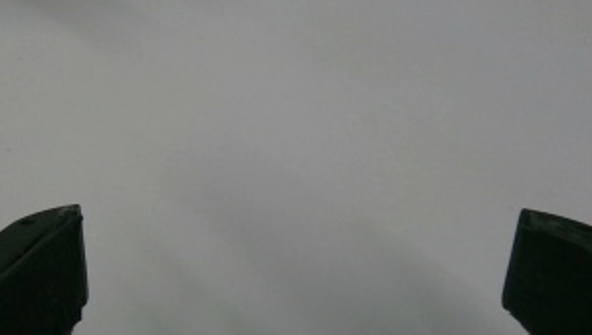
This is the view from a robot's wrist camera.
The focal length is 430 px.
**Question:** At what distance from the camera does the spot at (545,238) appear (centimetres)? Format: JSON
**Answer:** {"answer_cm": 8.0}

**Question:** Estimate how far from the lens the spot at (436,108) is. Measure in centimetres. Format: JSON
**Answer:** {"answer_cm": 23.5}

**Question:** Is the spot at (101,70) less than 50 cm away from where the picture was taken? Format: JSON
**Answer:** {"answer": true}

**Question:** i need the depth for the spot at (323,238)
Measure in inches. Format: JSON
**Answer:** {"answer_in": 6.8}

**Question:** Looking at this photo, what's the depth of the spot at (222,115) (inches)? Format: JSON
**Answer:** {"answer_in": 8.5}

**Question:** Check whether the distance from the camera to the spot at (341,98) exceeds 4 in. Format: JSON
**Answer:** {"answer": true}

